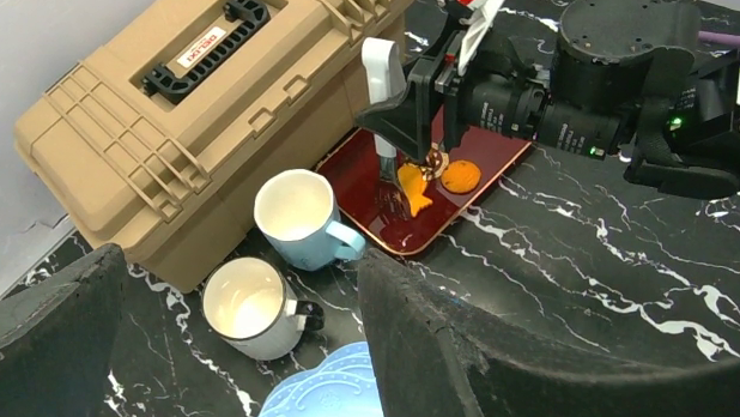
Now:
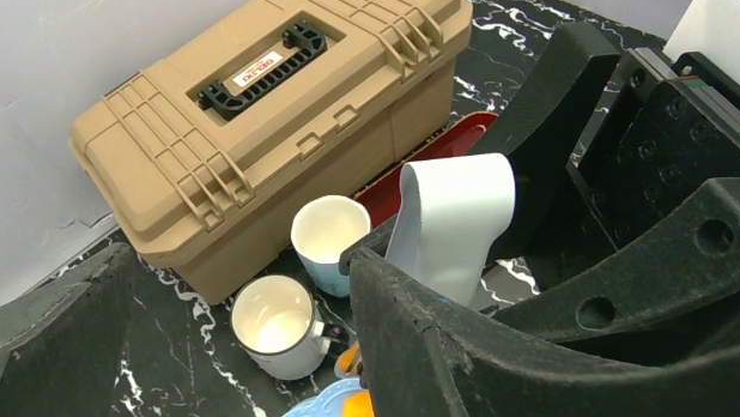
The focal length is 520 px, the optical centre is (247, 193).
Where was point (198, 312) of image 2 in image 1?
[171, 302]
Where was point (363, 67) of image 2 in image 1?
[309, 34]
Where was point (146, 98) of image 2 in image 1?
[89, 90]
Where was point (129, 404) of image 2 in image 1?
[113, 403]
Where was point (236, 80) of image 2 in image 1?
[180, 61]
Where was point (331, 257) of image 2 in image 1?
[297, 233]
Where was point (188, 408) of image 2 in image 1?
[172, 399]
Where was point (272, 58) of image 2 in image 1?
[215, 33]
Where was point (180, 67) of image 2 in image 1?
[120, 53]
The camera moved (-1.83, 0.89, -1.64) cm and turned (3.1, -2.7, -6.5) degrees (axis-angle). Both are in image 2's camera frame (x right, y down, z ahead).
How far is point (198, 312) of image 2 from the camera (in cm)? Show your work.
Match in image 1: (171, 302)
Lens distortion: small
With the camera's turn undone = (171, 302) rotated by (-3.1, 2.7, 6.5) degrees = (182, 323)
Disparity in x = 182 - 198 = -16 px
Pixels from centre = 182 - 247 = -65 px
Depth = (focal length * move right - pixels from centre * move ahead) / disparity = (520 * (-1.83) - (-65) * (-1.64)) / (-16) = (-951.6 - 106.6) / (-16) = -1058.2 / (-16) = 66.1 cm
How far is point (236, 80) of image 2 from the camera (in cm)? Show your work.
Match in image 1: (180, 61)
Lens distortion: small
With the camera's turn undone = (180, 61) rotated by (-3.1, 2.7, 6.5) degrees = (219, 86)
Disparity in x = 219 - 236 = -17 px
Pixels from centre = 219 - 247 = -28 px
Depth = (focal length * move right - pixels from centre * move ahead) / disparity = (520 * (-1.83) - (-28) * (-1.64)) / (-17) = (-951.6 - 45.92) / (-17) = -997.52 / (-17) = 58.7 cm
